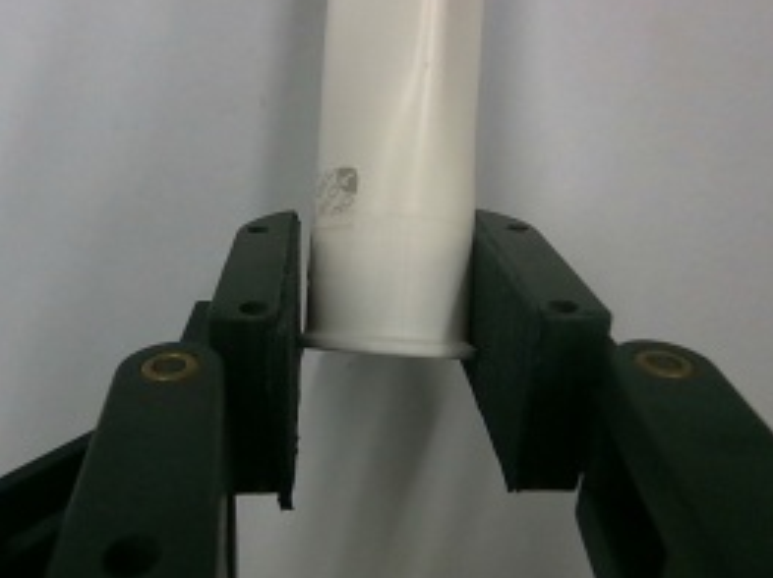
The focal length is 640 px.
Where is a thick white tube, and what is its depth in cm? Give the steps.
Location: (393, 228)
Edge pixels: (319, 144), (473, 149)
Apparent span = sqrt((473 - 319)**2 + (149 - 144)**2) = 154 px
Physical span ~ 2.0 cm
Distance = focal length * physical span / apparent span = 640 * 2.0 / 154 = 8.3 cm
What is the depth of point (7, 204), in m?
0.128
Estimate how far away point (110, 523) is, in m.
0.051
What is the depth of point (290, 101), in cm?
12.6
